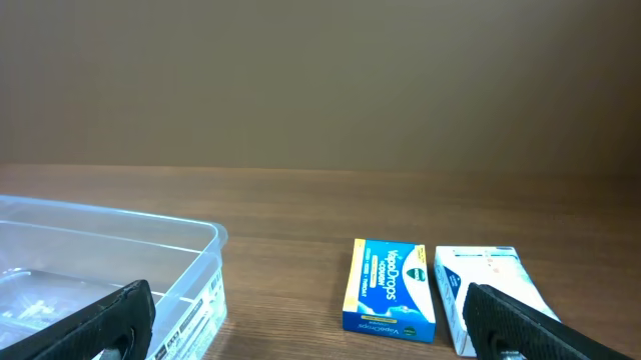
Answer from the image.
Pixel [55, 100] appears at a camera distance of 62.9 cm.
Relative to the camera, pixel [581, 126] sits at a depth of 55.6 cm.
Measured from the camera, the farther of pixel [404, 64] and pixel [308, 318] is pixel [404, 64].
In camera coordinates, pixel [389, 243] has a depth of 37.6 cm.
